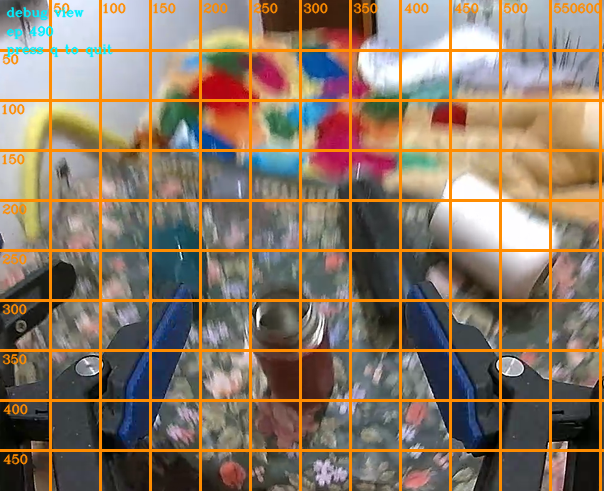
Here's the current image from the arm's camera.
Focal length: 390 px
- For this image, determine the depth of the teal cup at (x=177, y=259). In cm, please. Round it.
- 40 cm
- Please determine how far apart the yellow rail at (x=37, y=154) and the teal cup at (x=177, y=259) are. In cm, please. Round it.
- 111 cm
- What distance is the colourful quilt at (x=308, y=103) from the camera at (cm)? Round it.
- 92 cm
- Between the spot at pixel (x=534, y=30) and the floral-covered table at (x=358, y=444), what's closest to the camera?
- the floral-covered table at (x=358, y=444)
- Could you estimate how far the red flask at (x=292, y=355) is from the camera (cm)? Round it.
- 25 cm
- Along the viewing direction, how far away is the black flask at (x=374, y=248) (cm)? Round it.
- 37 cm
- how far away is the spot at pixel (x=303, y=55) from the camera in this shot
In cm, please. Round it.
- 101 cm
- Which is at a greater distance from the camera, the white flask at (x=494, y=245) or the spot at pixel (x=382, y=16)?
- the spot at pixel (x=382, y=16)
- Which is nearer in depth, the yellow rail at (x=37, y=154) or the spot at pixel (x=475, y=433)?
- the spot at pixel (x=475, y=433)
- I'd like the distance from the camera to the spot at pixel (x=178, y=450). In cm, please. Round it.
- 31 cm
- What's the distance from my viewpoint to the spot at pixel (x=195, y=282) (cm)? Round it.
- 39 cm
